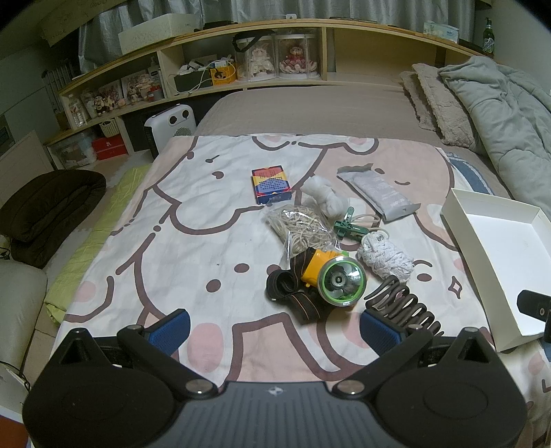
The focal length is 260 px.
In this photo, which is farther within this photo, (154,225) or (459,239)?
(154,225)

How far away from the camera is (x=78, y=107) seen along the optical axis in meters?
0.957

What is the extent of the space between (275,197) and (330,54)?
1070mm

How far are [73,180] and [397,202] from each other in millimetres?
1112

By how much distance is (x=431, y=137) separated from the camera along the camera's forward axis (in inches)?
24.98

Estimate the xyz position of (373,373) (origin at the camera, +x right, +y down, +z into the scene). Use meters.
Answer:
(0.029, 0.036, 0.066)

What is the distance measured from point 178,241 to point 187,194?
0.118 meters

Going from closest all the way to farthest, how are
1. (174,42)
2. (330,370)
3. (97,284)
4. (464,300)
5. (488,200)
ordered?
(330,370), (464,300), (97,284), (488,200), (174,42)

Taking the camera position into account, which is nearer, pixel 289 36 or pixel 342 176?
pixel 342 176

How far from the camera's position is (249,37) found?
30.79 inches

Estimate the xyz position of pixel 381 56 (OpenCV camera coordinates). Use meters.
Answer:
(0.527, -0.968, 0.921)

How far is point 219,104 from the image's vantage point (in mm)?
826

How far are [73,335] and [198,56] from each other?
140.8 cm

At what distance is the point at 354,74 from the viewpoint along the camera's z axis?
99.1 centimetres

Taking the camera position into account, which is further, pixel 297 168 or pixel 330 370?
pixel 297 168

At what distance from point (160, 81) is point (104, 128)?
42.4 centimetres

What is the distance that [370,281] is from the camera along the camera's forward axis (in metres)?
0.322

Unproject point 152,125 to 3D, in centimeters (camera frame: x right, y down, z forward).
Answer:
(-48.8, -49.9, 84.5)

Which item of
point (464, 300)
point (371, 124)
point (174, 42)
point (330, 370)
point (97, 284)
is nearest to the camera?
point (330, 370)

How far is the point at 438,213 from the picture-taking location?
395mm

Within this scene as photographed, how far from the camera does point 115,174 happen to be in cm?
103.9

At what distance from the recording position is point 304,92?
83.4cm

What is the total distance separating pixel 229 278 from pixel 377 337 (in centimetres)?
24.4
